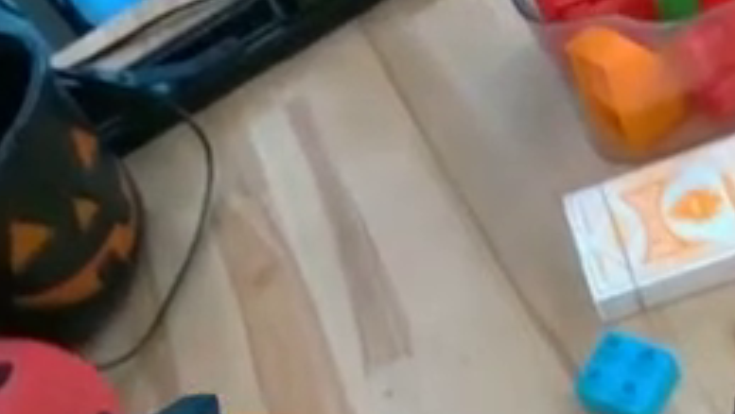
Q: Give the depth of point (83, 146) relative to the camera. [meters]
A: 0.526m.
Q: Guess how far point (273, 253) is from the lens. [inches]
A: 21.5in.
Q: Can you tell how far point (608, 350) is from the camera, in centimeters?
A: 38.7cm.
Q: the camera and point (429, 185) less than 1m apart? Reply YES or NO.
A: YES.
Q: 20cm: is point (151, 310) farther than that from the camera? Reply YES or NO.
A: YES.
